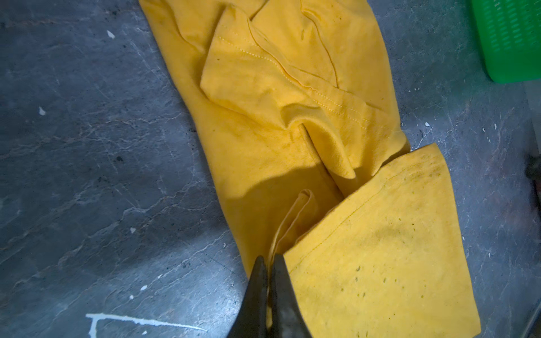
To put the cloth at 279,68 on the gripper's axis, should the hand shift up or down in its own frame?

Up.

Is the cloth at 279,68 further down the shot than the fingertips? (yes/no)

No.

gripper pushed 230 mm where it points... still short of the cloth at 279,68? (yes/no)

No.

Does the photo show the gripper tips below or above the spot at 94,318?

Above.

